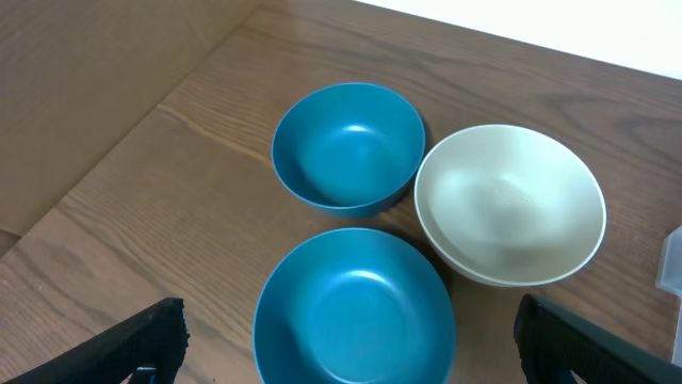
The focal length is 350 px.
> The cream bowl near (509, 203) lands on which side, left or right, if the image is flipped top-to-bottom?
A. left B. right
B
> To move the cream bowl near (509, 203) off the picture by the shortest route, should it be slid right or left?
A. left B. right
B
